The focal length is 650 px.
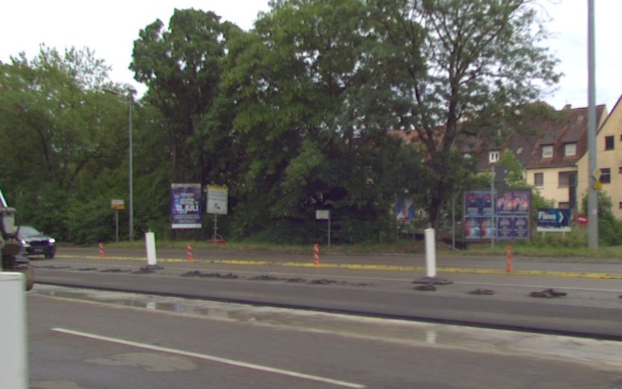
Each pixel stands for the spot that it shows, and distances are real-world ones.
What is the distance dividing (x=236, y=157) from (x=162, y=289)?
2725cm

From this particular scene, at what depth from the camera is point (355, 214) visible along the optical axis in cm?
3663

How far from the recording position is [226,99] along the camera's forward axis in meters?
40.6

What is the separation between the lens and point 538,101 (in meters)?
31.4

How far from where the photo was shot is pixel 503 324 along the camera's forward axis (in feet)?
30.2

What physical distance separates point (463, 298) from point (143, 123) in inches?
1531

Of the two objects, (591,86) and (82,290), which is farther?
(591,86)

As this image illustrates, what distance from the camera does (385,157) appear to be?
3632 cm

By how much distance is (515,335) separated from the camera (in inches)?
340

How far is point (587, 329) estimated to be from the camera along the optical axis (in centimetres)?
854

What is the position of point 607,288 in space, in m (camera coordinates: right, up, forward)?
(6.26, -1.93, 13.35)

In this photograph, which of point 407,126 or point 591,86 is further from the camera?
point 407,126

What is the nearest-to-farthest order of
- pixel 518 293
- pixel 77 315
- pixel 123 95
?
pixel 77 315, pixel 518 293, pixel 123 95

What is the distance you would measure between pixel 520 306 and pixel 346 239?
23417 mm

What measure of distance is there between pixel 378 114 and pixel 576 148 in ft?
117

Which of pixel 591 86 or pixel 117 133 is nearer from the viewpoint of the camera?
pixel 591 86

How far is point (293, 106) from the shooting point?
33946 mm

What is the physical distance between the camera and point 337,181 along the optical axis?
3416cm

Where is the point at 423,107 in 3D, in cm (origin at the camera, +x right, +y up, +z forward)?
(502, 375, 2890)

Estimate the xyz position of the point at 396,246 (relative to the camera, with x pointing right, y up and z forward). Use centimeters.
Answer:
(443, -263, 3320)

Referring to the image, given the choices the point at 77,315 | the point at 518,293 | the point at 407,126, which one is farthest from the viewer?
the point at 407,126

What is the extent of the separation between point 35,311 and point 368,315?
662 centimetres

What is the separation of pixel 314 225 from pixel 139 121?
18.5 metres
